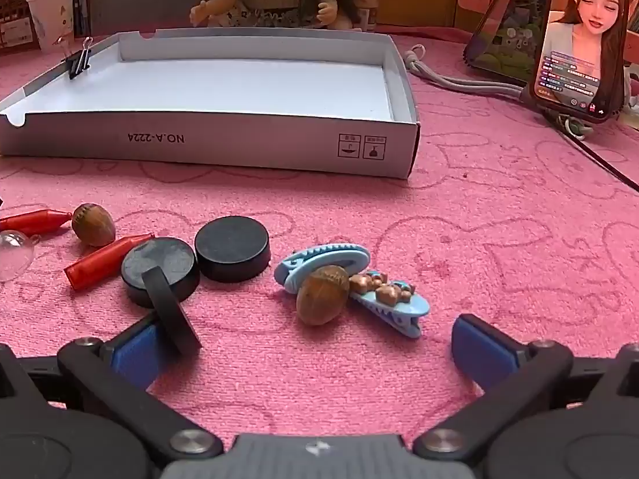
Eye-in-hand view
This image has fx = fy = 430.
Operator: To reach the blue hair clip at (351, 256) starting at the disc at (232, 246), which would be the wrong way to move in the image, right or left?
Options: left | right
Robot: left
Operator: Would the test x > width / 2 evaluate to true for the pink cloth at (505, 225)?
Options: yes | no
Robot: yes
